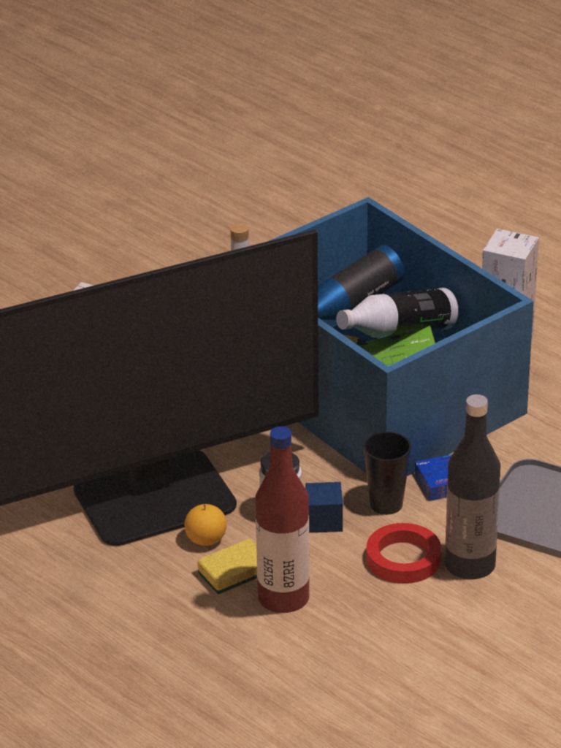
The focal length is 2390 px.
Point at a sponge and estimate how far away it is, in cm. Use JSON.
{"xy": [229, 566], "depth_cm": 352.1}
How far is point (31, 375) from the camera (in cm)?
345.8
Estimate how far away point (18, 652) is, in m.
3.42
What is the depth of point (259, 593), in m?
3.48
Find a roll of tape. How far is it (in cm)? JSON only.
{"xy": [403, 569], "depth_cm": 351.3}
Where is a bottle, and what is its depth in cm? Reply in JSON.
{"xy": [402, 313], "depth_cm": 377.5}
